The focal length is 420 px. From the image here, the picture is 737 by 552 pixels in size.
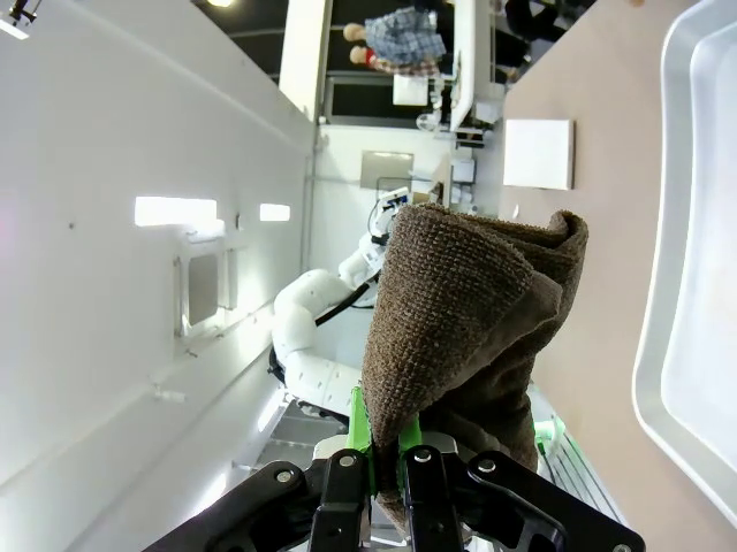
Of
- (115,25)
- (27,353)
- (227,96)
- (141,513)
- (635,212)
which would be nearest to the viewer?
(635,212)

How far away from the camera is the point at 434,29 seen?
332.3 cm

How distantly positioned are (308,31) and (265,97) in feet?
7.670

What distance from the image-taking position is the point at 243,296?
4.085 m

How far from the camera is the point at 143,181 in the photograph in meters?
2.321

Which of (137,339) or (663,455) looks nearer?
(663,455)

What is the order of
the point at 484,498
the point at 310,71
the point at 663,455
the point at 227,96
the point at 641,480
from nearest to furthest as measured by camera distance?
the point at 484,498
the point at 663,455
the point at 641,480
the point at 227,96
the point at 310,71

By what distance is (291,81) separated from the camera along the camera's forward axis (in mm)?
5762

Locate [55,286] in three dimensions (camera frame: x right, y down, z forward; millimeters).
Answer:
(-1511, 14, 1638)

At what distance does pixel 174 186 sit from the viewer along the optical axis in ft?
8.814

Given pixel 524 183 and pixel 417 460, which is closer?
pixel 417 460

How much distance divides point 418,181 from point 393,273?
6.129 metres

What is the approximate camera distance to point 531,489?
9.2 centimetres

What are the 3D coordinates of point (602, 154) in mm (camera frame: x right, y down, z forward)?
(301, -167, 467)

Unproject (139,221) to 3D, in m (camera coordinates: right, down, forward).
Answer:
(-1.414, -0.387, 2.322)

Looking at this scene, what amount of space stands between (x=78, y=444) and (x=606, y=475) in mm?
2338

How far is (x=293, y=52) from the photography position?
18.696 ft

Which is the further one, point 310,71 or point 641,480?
point 310,71

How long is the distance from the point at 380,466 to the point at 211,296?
3.489m

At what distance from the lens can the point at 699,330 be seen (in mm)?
267

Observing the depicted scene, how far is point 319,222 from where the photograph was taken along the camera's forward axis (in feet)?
20.225

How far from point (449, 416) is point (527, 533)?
0.205ft

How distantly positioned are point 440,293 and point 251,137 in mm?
4324
